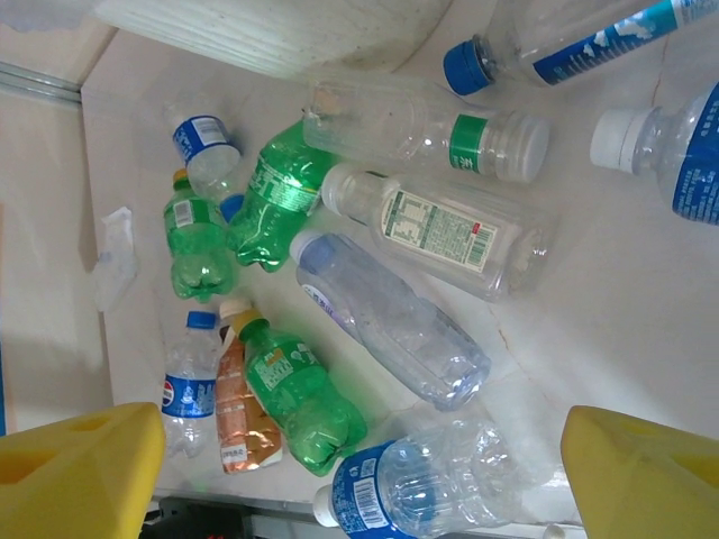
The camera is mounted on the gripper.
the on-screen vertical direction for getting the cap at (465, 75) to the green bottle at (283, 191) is down
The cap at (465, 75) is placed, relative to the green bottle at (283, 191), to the right in this shot.
